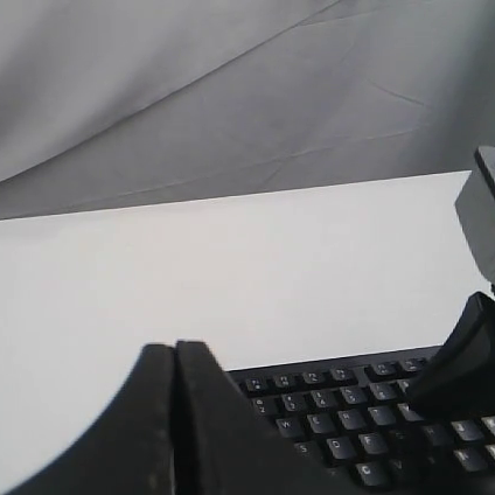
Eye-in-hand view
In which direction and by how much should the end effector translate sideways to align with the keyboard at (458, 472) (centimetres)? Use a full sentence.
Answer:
In the left-right direction, the keyboard at (458, 472) is displaced from the claw by 15.5 centimetres to the right.
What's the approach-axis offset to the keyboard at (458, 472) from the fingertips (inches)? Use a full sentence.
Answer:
Moving straight along its axis, the tool tip reaches the level of the keyboard at (458, 472) after 6.0 inches.
